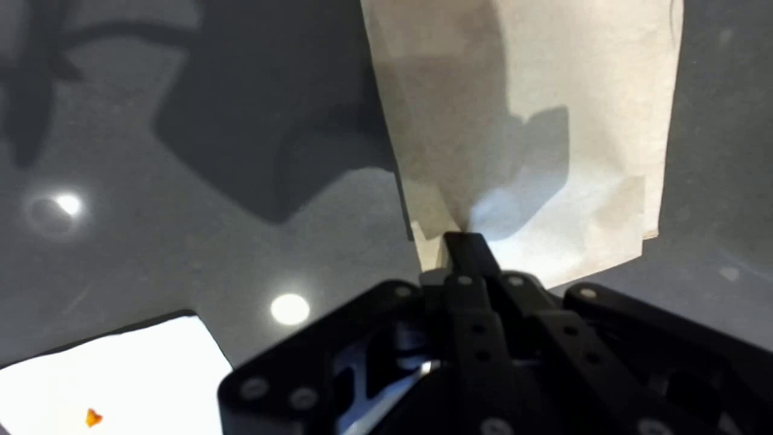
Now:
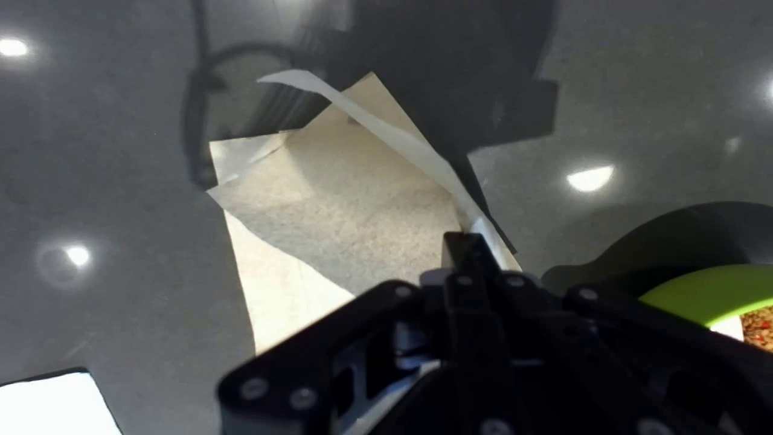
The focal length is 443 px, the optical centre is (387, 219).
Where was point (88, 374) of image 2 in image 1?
[196, 317]
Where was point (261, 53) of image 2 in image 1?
out of view
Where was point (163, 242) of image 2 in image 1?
[293, 121]
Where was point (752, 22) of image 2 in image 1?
out of view
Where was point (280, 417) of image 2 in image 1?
on the gripper
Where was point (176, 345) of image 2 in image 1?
[311, 267]
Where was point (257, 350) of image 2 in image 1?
[418, 264]
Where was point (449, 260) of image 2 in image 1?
on the gripper
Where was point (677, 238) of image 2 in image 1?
out of view
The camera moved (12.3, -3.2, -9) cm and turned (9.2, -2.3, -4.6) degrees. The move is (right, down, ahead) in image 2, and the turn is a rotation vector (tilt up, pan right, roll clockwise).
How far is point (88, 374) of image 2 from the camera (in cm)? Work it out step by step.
In image 1: (196, 317)
Lens distortion: small
With the camera's turn undone = (196, 317) rotated by (-9.2, 2.3, 4.6) degrees = (198, 377)
Parallax in x = 198 - 88 = 110 px
Pixels from centre = 198 - 387 = -189 px
Depth = (focal length * move right - pixels from centre * move ahead) / parallax = (443 * 12.3 - (-189) * (-9)) / 110 = (5448.9 - 1701) / 110 = 3747.9 / 110 = 34.1 cm
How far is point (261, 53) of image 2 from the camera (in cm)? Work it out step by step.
In image 1: out of view, so can't triangulate
Estimated depth: about 27.2 cm
